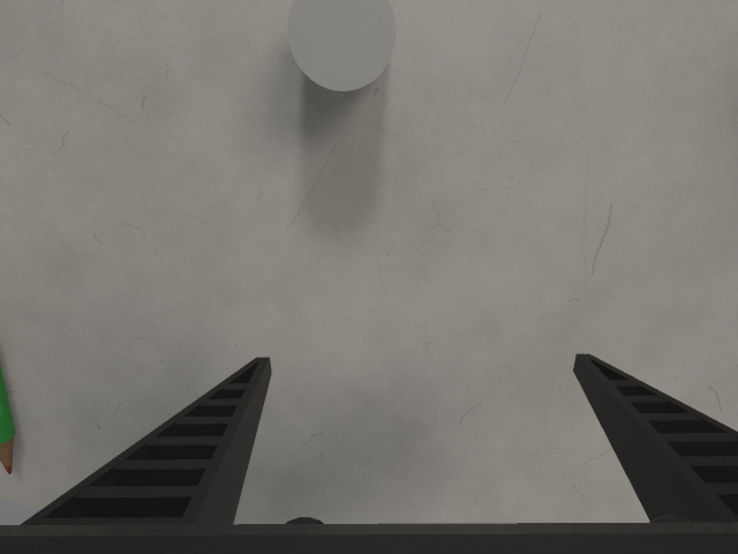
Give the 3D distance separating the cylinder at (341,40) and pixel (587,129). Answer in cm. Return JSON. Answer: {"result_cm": 7.6}
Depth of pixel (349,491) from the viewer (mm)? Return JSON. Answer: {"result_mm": 189}
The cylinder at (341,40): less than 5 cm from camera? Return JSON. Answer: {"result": false}
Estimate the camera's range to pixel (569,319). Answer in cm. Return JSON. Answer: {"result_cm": 15.7}
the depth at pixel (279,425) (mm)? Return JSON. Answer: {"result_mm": 176}
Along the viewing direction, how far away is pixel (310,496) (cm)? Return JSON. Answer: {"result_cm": 19.0}
